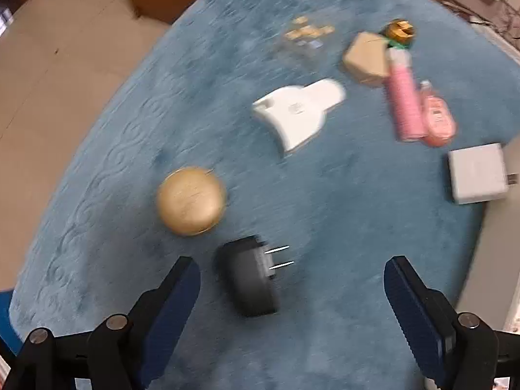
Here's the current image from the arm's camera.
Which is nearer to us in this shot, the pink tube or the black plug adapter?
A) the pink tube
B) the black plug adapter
B
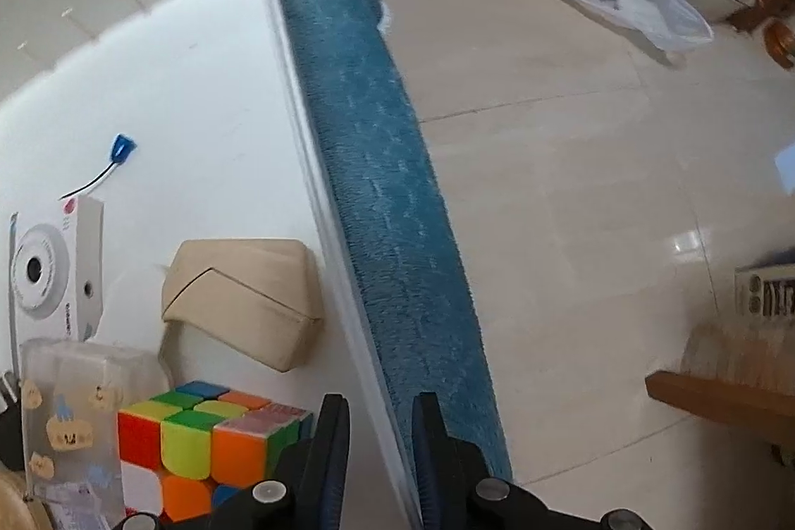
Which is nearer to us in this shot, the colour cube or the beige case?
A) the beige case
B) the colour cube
B
